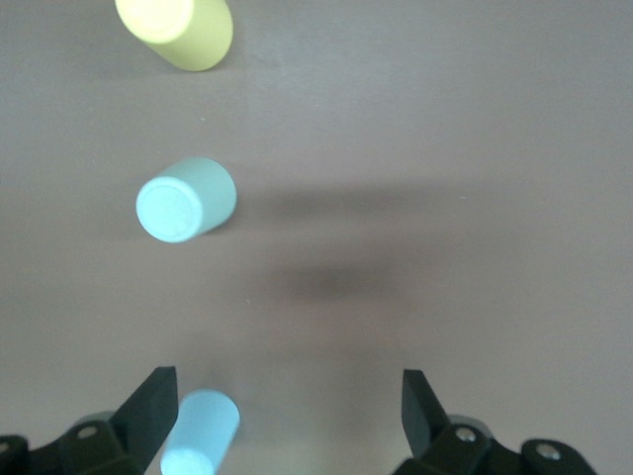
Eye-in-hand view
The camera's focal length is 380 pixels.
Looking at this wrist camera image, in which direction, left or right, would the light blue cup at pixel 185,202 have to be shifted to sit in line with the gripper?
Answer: right
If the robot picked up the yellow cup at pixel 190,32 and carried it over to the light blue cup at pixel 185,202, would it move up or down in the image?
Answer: down
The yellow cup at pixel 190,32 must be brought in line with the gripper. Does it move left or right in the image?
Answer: right
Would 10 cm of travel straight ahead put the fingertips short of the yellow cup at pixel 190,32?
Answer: yep
